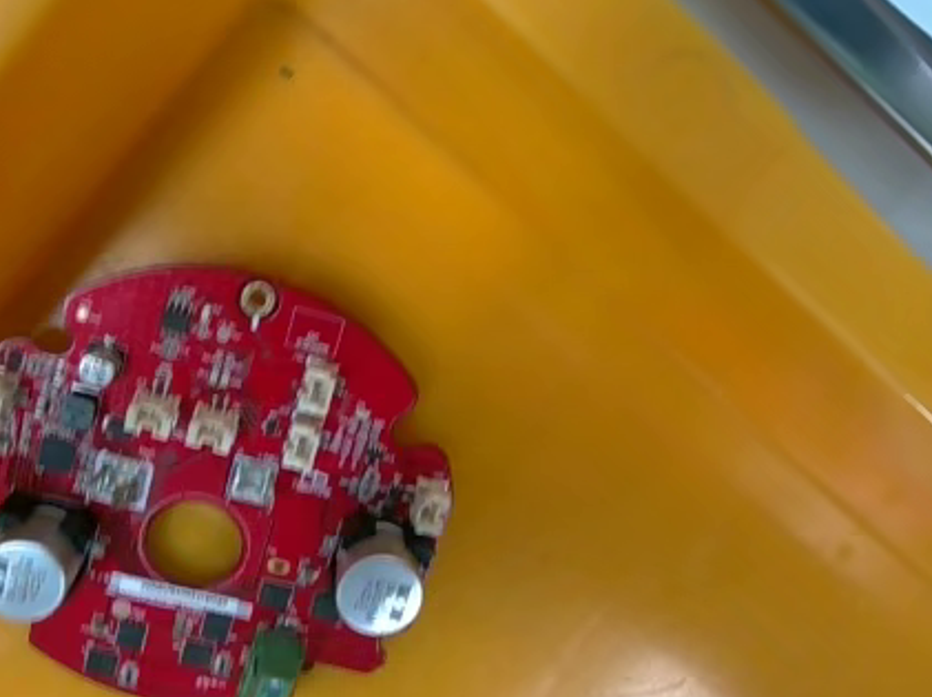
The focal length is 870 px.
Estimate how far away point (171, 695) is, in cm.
17.6
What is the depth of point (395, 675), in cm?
18.3
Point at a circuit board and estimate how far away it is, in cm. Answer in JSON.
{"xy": [293, 421], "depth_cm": 15.7}
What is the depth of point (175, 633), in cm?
17.3
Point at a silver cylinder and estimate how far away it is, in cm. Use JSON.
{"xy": [379, 583], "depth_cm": 15.4}
